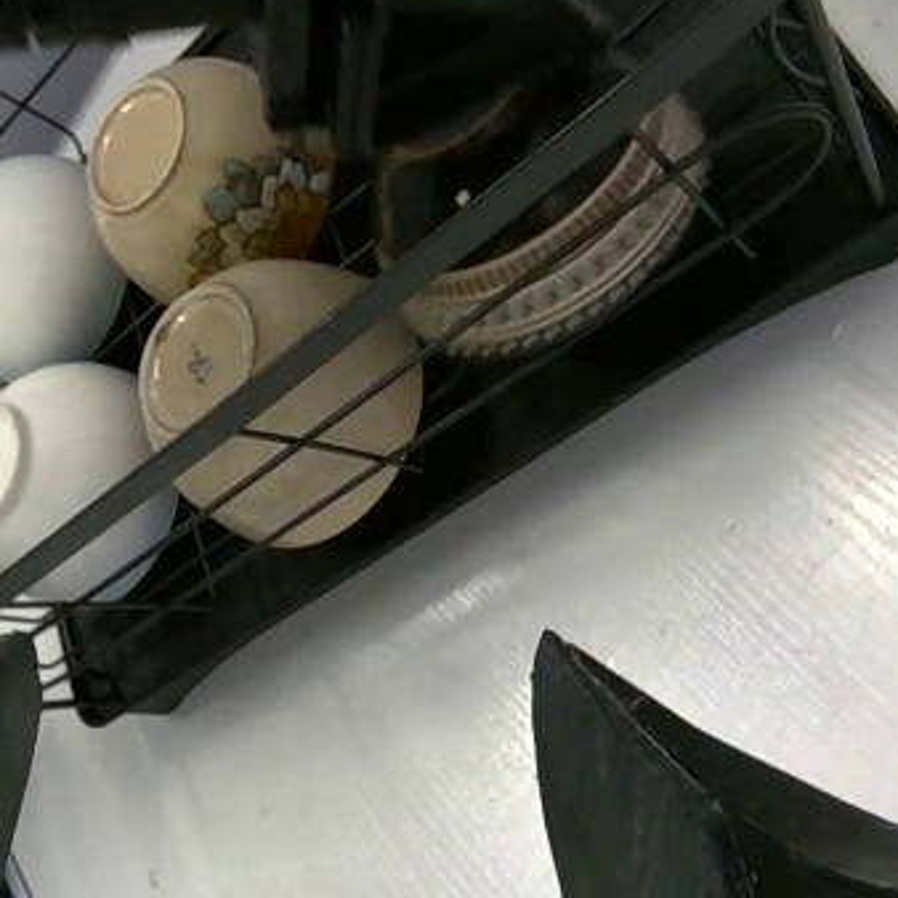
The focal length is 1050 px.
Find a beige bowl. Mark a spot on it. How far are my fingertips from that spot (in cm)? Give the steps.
Where the fingertips would meet: pixel (281, 660), depth ≈ 14.9 cm
Beige bowl: pixel (200, 192), depth ≈ 42.1 cm
Forward = object depth − fingertip depth = 42.1 − 14.9 = 27.2 cm
Right of the fingertips ≈ -4.2 cm
Down from the fingertips ≈ -15.4 cm
Distance = √(forward² + right² + down²) = √(27.2² + (-4.2)² + (-15.4)²) = 31.5 cm
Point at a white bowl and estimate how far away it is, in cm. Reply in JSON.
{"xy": [22, 282], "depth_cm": 49.6}
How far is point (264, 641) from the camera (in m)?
0.511
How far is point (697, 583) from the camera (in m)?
0.384
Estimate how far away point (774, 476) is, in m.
0.373
